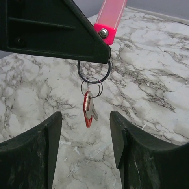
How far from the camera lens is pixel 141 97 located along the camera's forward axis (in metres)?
0.352

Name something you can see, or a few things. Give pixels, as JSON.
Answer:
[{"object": "smaller ring", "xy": [91, 87]}, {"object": "thin metal ring", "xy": [94, 71]}, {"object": "red-headed key", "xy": [89, 112]}]

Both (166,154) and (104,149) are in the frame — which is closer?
(166,154)

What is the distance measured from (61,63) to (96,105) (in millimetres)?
211

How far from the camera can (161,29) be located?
1.752 feet

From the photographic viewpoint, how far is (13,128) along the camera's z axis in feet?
1.138

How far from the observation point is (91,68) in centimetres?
44.9

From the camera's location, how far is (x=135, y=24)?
58.3 centimetres

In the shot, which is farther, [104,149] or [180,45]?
[180,45]

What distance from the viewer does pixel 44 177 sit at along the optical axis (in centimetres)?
8.6

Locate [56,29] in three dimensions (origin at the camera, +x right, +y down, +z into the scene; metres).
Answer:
(-0.030, -0.051, 0.120)

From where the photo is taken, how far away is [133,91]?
366 millimetres

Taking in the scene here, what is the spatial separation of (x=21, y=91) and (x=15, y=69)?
0.123m

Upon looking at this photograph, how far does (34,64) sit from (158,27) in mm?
450

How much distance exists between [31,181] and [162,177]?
0.056 meters

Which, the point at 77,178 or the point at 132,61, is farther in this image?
the point at 132,61

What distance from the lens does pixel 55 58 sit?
51.2 centimetres

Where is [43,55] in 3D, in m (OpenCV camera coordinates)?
(-0.041, -0.031, 0.123)
